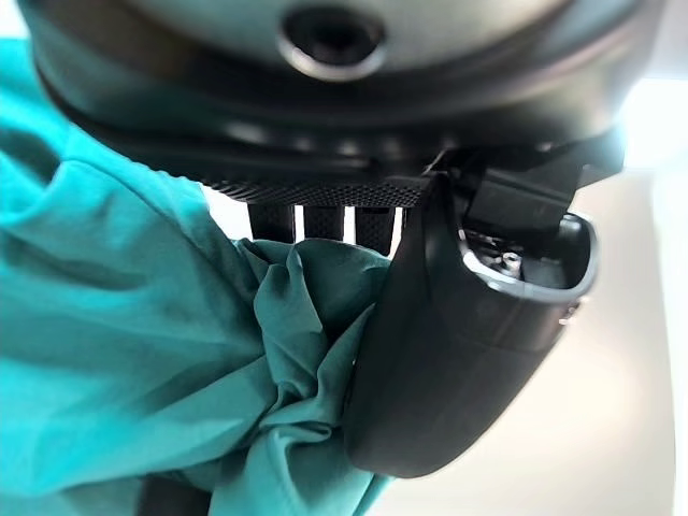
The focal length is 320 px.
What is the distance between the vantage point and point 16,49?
0.356 ft

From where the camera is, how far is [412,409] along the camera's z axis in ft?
0.264

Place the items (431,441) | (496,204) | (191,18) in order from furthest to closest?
(431,441)
(496,204)
(191,18)

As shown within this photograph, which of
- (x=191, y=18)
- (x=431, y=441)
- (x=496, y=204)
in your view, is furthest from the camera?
(x=431, y=441)

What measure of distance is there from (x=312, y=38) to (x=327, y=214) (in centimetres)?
5.9

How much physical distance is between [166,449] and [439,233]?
0.300 ft

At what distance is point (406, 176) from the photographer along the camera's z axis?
7.4cm

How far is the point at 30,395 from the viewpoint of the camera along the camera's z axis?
9.5 centimetres

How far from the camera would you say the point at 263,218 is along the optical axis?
10.4cm

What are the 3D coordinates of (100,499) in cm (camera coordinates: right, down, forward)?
(-8.9, 7.8, 11.1)

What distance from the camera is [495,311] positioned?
0.059m

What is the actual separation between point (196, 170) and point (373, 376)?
6.3 centimetres

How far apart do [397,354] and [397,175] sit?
4.1cm

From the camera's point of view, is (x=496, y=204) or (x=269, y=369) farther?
(x=269, y=369)

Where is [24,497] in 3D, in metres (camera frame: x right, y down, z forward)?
(-0.108, 0.073, 0.102)

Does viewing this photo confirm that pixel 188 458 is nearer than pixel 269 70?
No

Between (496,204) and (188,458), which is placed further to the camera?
(188,458)

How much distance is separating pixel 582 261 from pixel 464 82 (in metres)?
0.039

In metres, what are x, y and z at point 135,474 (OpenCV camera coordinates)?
(-0.065, 0.059, 0.094)

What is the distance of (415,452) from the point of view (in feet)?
0.285

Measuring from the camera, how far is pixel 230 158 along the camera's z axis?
0.061m

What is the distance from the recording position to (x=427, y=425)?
0.266 feet

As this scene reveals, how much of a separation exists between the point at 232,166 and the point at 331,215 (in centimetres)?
4.2
